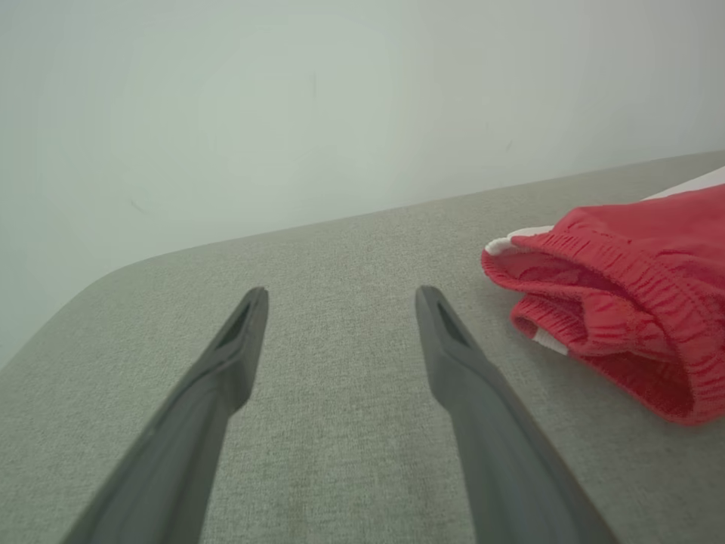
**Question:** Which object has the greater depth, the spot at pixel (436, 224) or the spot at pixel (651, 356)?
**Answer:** the spot at pixel (436, 224)

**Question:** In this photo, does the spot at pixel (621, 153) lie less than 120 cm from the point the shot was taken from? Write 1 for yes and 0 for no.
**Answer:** 1

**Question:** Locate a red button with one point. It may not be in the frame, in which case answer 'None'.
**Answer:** None

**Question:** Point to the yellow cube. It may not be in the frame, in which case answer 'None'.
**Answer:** None

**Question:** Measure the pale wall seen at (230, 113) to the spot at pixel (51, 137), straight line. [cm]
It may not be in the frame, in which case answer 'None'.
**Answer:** approx. 27.9 cm

